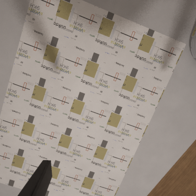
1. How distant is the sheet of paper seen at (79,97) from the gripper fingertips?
The fingertips are 0.139 m from the sheet of paper seen at (79,97).
